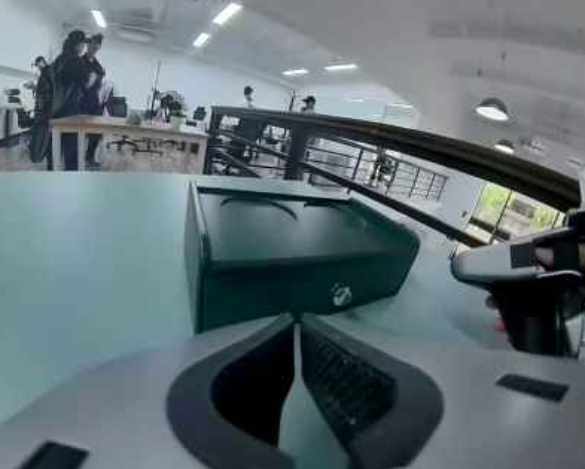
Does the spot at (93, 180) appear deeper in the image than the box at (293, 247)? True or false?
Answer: true
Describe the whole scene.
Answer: A gripper with two dark, curved fingers faces a dark green box on a pale green surface. Behind it are dark railings and a bright, open room with white walls, where several people stand near desks and chairs. Another handheld device is partly visible on the right.
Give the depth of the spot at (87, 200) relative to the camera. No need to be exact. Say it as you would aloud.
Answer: twenty-eight centimetres
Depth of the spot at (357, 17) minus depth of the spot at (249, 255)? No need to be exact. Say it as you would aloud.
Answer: one hundred ninety-three centimetres
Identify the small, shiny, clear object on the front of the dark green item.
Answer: It is a small knob, which looks like a drawer handle.
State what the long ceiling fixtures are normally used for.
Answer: Lighting the room
